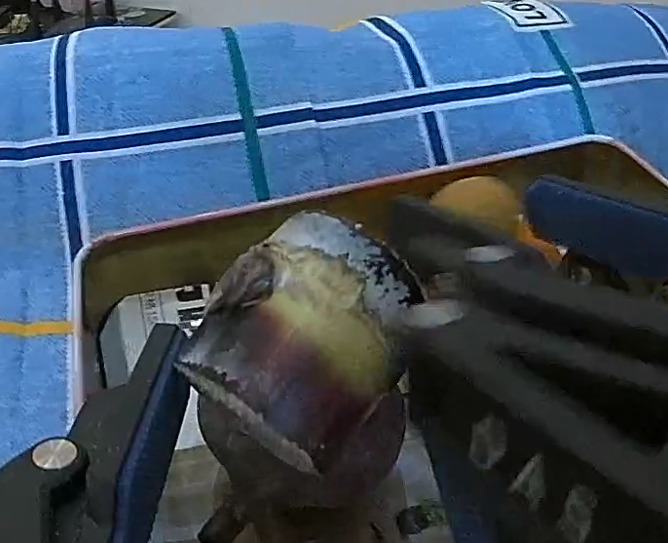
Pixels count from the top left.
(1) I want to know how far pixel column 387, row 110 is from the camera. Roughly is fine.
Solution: approximately 10 inches
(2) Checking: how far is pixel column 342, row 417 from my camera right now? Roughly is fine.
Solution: approximately 4 inches
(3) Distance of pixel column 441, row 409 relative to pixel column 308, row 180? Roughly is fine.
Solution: approximately 7 inches
